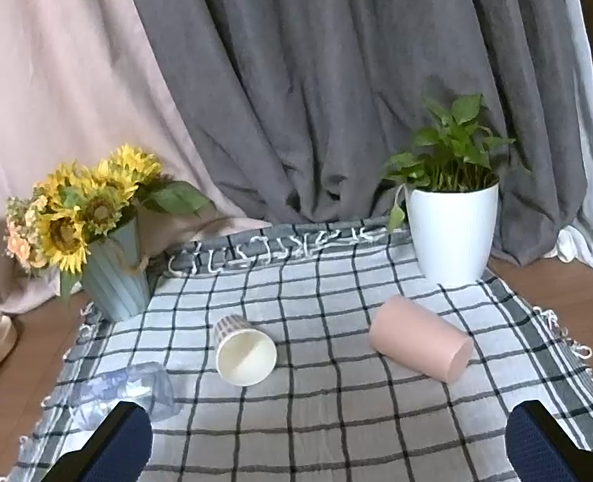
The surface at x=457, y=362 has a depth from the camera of 43 centimeters.
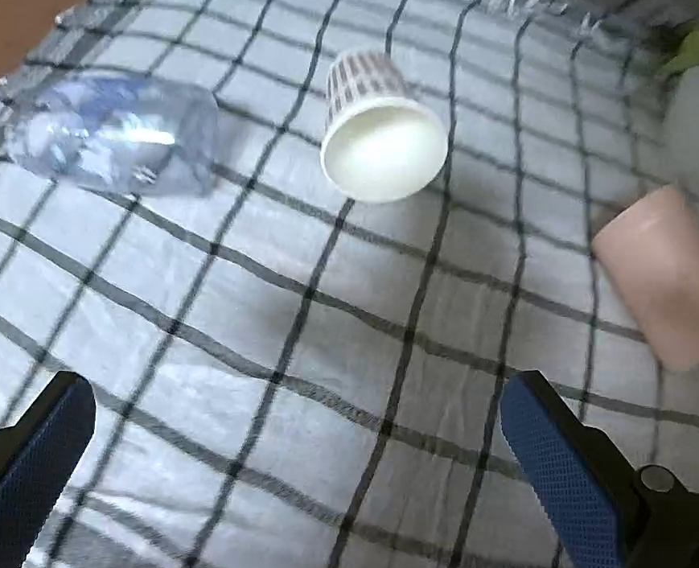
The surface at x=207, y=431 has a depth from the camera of 22 centimeters.
